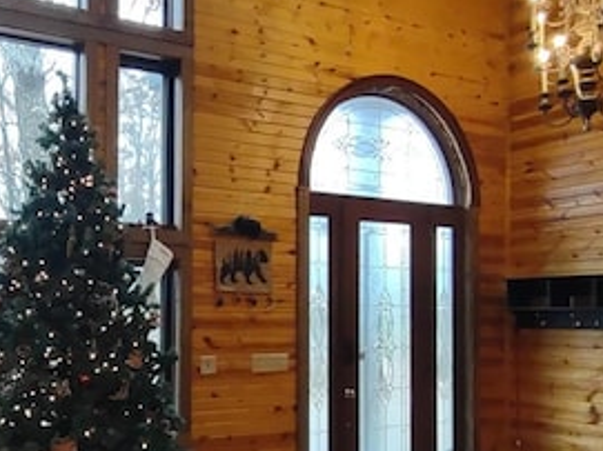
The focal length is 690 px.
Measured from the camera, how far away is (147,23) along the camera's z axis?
4712 mm

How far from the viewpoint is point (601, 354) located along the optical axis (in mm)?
5606

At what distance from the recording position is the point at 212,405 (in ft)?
14.7

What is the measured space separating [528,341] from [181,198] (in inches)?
128

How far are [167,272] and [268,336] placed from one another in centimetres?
88

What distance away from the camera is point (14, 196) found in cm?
394

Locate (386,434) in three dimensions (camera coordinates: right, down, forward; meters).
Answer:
(0.64, 1.66, 5.51)

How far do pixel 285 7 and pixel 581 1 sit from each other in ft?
6.64

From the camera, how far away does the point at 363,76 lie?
5666 mm

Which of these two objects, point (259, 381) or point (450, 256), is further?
point (450, 256)

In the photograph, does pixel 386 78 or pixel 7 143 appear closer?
pixel 7 143

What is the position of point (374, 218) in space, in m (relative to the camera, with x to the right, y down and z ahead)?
(0.52, -0.02, 5.68)

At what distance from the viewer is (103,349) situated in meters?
2.98

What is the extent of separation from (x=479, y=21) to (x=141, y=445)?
4.90 m

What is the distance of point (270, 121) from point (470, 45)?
2.13m

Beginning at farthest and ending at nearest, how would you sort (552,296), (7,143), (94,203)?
1. (552,296)
2. (7,143)
3. (94,203)

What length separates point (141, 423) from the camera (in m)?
2.97

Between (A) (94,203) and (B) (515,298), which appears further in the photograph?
(B) (515,298)

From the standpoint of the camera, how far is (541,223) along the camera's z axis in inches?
241

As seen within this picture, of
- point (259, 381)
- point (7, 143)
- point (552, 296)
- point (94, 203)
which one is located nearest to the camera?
point (94, 203)

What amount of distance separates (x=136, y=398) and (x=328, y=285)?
100 inches

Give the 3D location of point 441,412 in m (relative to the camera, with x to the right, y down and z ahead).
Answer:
(1.11, 1.55, 5.86)

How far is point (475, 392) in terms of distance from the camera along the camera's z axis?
5959 mm
